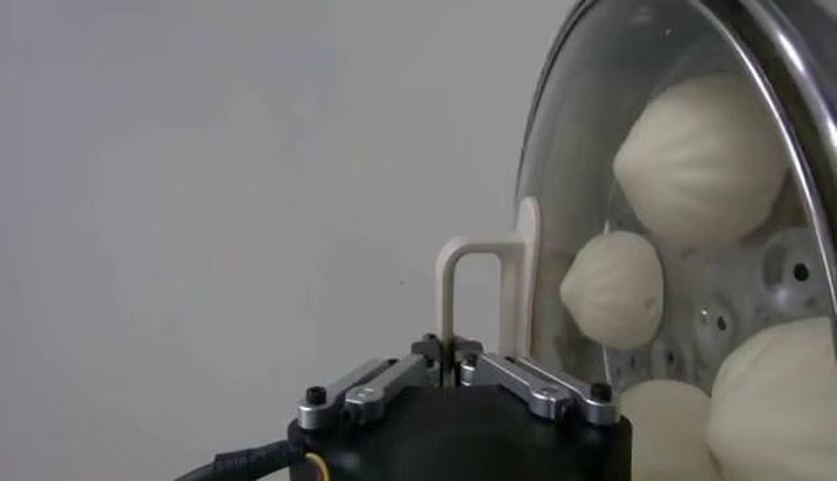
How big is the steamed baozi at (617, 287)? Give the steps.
Real size ≈ 7.3 cm
Endpoints: (592, 339), (642, 239)
Size in the image = √((642 − 592)² + (339 − 239)²) = 112 px
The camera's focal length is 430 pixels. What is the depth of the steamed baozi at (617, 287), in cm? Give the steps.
Distance from the camera = focal length × real size ÷ size in the image = 430 × 7.3 ÷ 112 = 28.0 cm
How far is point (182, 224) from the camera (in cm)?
52.8
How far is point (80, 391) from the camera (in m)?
0.56
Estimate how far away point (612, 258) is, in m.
0.27
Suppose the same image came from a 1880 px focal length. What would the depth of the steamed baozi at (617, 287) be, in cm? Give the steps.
Distance from the camera = focal length × real size ÷ size in the image = 1880 × 7.3 ÷ 112 = 122.5 cm
